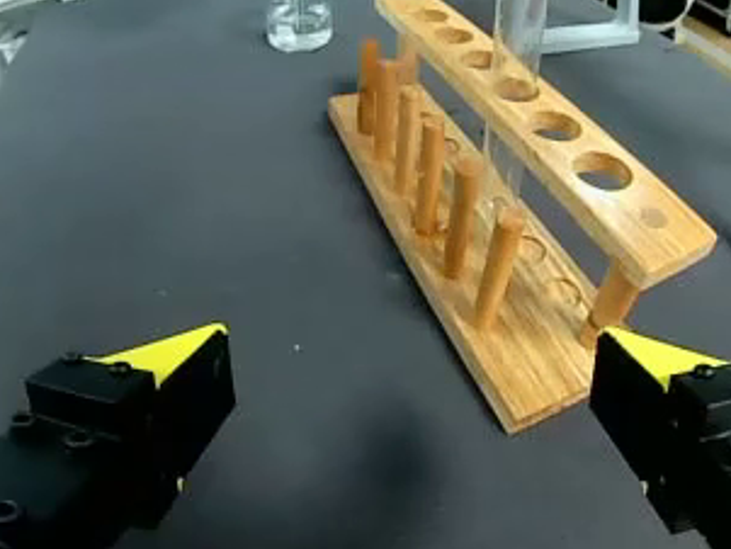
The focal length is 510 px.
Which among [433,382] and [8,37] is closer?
[433,382]

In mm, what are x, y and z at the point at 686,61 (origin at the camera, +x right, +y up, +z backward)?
(318, 196, -403)

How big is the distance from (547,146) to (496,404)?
0.330 feet

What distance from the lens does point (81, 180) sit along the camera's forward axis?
11.71 inches

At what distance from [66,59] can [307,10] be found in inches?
10.20

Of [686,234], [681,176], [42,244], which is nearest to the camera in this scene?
[686,234]

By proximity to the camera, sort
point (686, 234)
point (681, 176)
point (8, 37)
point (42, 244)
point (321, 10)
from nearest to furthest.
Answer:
point (686, 234) → point (42, 244) → point (681, 176) → point (321, 10) → point (8, 37)

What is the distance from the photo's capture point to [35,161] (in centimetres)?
31.1

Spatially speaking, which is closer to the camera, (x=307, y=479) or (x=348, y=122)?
(x=307, y=479)

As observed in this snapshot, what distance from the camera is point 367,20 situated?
0.456m

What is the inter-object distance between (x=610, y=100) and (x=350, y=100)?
0.673 ft

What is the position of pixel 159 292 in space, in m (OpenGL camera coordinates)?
(-0.102, -0.013, -0.241)

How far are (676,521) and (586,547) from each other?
0.361 feet

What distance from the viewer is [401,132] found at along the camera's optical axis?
9.57 inches

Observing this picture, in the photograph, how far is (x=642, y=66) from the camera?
1.290 ft

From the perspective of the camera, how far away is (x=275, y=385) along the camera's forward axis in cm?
21.0

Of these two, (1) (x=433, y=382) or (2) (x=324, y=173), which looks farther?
(2) (x=324, y=173)

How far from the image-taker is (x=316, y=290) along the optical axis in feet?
0.797

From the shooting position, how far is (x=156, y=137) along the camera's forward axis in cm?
32.8

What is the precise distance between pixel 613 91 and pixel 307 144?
0.251m

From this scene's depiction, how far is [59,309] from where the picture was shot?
231mm

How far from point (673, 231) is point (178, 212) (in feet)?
0.807

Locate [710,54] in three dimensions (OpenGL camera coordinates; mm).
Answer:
(1657, 973, -1880)
